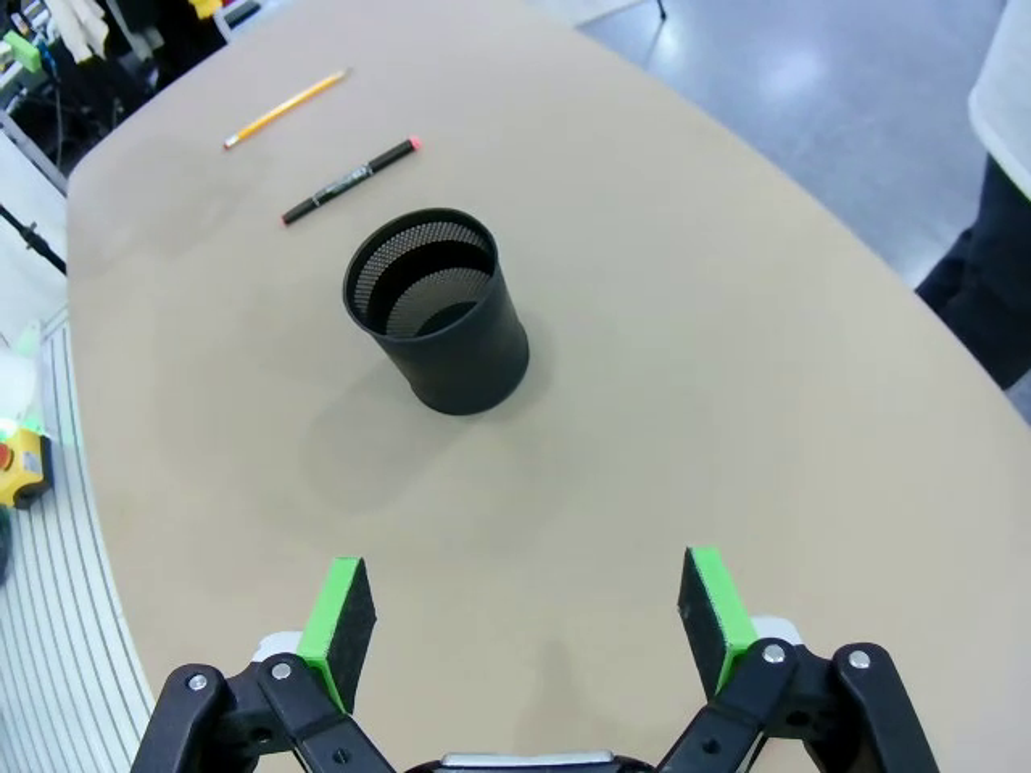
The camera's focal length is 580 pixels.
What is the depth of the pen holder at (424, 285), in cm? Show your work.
Physical size ≈ 12.3 cm
Edge pixels: (382, 228), (514, 389)
Apparent size = √((514 - 382)² + (389 - 228)²) = 208 px
Distance = focal length · physical size / apparent size = 580 · 12.3 / 208 = 34.3 cm
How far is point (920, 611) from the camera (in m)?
0.26
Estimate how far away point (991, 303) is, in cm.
62.0
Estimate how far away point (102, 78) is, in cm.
193.1
